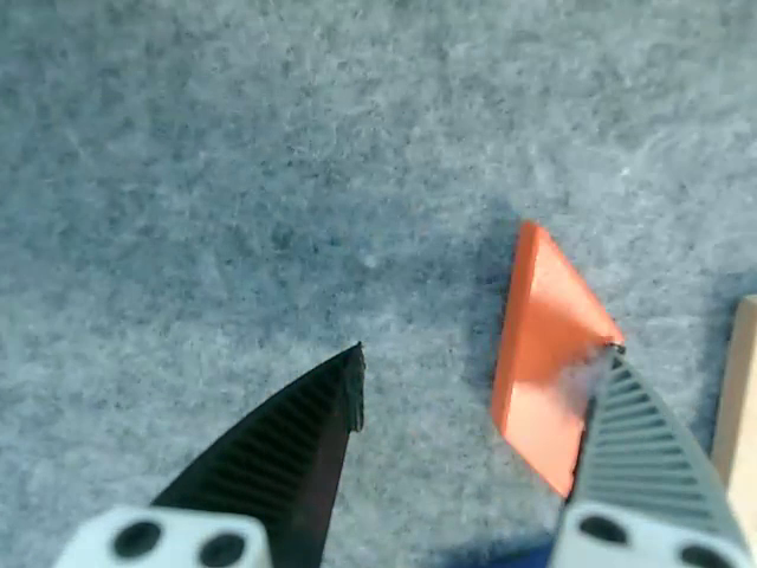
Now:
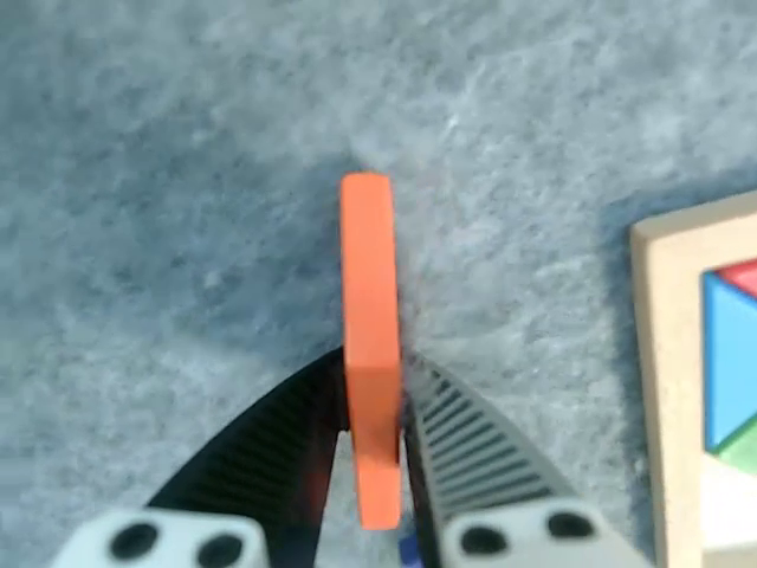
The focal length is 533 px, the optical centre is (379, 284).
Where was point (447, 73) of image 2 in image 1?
[627, 132]
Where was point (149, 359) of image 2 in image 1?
[266, 330]
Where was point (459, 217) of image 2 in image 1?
[598, 256]
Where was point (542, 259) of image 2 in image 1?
[656, 312]
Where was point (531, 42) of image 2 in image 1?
[701, 124]
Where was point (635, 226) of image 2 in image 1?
[748, 299]
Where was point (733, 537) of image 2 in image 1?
out of view
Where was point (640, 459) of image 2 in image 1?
hidden
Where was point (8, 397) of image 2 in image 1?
[103, 340]
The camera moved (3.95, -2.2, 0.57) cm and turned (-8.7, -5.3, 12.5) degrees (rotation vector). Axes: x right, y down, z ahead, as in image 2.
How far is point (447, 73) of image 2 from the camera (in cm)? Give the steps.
Match in image 1: (627, 132)
Lens distortion: small
Without the rotation = (627, 132) rotated by (8.7, 5.3, -12.5) degrees = (655, -33)
Shift in x = 655 − 447 = 208 px
Pixels from centre = 655 − 379 = 276 px
Depth = (focal length × move right − pixels from centre × move ahead) / shift = (533 × 3.95 − 276 × 0.57) / 208 = (2105.35 − 157.32) / 208 = 1948.03 / 208 = 9.4 cm
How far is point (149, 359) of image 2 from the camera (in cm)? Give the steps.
Match in image 1: (266, 330)
Lens distortion: small
Without the rotation = (266, 330) rotated by (8.7, 5.3, -12.5) degrees = (320, 267)
Shift in x = 320 − 149 = 171 px
Pixels from centre = 320 − 379 = -59 px
Depth = (focal length × move right − pixels from centre × move ahead) / shift = (533 × 3.95 − (-59) × 0.57) / 171 = (2105.35 − (-33.63)) / 171 = 2138.98 / 171 = 12.5 cm
